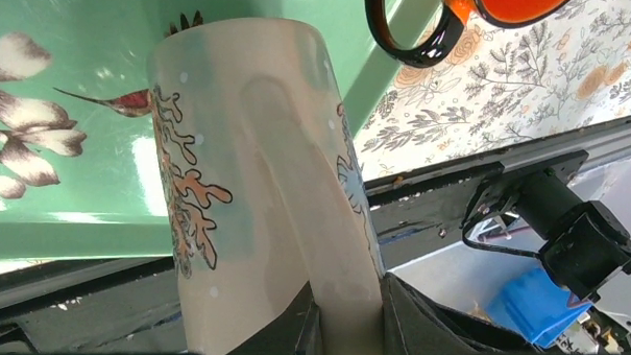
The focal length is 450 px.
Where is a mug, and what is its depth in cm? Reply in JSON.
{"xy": [258, 161], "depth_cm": 14.4}
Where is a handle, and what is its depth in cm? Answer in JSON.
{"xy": [427, 55], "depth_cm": 18.1}
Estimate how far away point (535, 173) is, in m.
0.524
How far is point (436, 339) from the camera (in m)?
0.089
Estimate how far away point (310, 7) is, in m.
0.222
